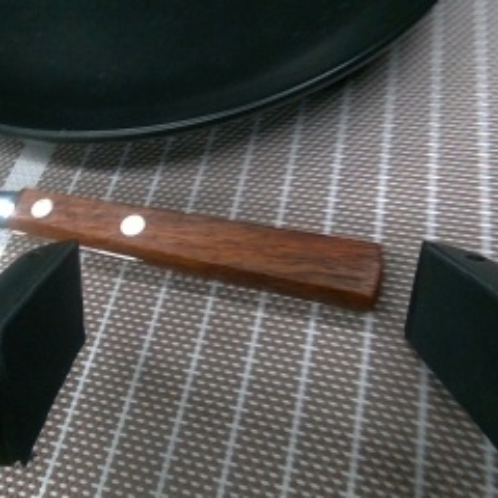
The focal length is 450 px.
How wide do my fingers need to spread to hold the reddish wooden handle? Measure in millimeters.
Probably around 14 mm.
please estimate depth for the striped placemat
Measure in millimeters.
About 102 mm from the camera.
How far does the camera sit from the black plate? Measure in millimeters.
148 mm or so.
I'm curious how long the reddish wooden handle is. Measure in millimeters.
Around 98 mm, longest side.
